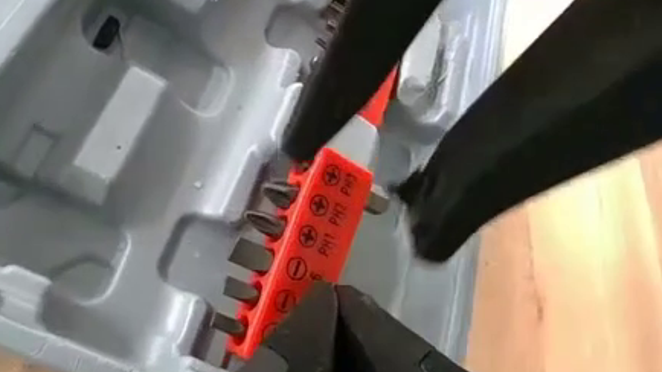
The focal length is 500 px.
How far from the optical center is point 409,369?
67 millimetres

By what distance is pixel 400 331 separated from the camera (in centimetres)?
8.0

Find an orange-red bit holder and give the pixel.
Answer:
[301,252]

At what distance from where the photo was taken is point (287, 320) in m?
0.083

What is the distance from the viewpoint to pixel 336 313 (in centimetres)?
8.8
